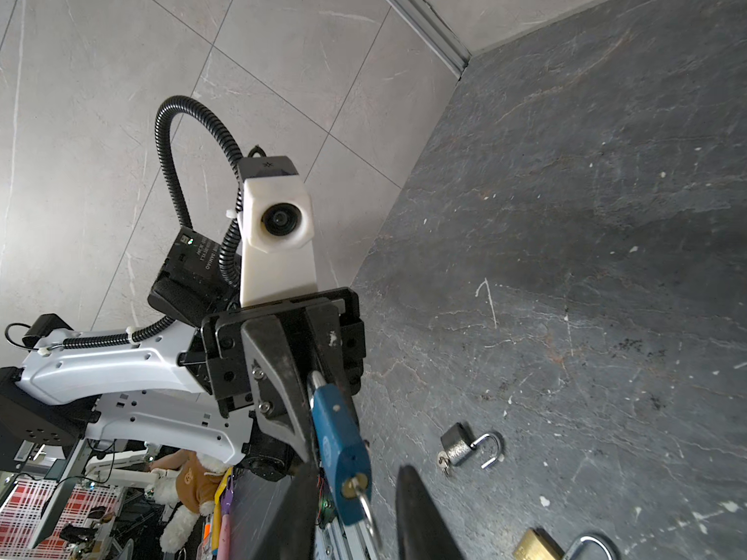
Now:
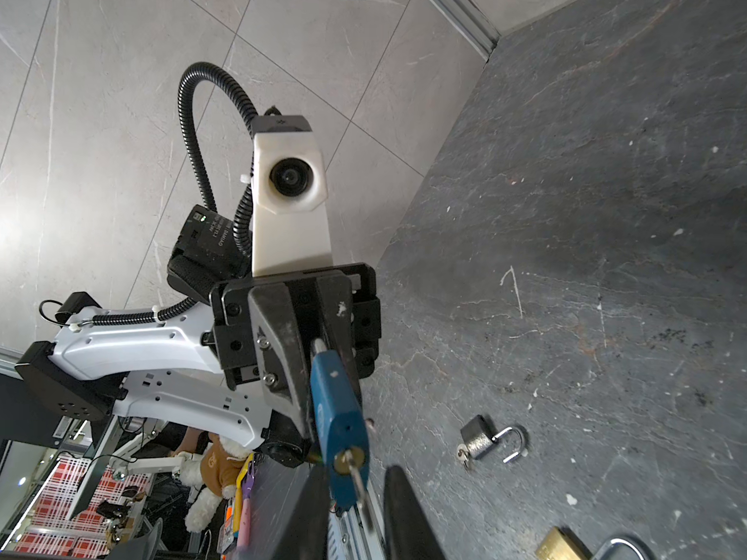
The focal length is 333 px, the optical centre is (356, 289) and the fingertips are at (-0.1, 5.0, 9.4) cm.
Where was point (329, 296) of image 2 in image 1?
[319, 326]
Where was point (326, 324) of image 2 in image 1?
[319, 354]
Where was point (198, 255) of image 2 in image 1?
[184, 277]
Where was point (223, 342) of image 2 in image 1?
[217, 374]
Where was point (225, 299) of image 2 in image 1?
[219, 334]
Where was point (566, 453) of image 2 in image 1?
[539, 457]
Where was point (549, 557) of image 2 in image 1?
[525, 558]
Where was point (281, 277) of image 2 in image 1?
[271, 308]
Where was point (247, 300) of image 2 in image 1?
[241, 334]
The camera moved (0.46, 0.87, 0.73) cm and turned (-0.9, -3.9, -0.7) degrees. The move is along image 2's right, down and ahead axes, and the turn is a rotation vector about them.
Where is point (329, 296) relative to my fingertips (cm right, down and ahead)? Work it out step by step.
Same point in image 1: (319, 326)
Lens distortion: small, but non-square pixels can throw off triangulation
Estimated depth ≈ 17.8 cm
Right of the camera = (x - centre x) * depth / focal length = (329 - 356) * 17.8 / 333 = -1.4 cm
Down from the camera = (y - centre y) * depth / focal length = (296 - 289) * 17.8 / 333 = 0.4 cm
Offset = (right, down, depth) - fingertips = (-1.4, 0.4, 17.8) - (-0.1, 5.0, 9.4) = (-1.3, -4.6, 8.4) cm
Between the fingers? no
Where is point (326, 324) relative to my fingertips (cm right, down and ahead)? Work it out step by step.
Same point in image 1: (319, 354)
Lens distortion: small, but non-square pixels can throw off triangulation
Estimated depth ≈ 16.8 cm
Right of the camera = (x - centre x) * depth / focal length = (326 - 356) * 16.8 / 333 = -1.5 cm
Down from the camera = (y - centre y) * depth / focal length = (324 - 289) * 16.8 / 333 = 1.8 cm
Offset = (right, down, depth) - fingertips = (-1.5, 1.8, 16.8) - (-0.1, 5.0, 9.4) = (-1.4, -3.2, 7.4) cm
Between the fingers? no
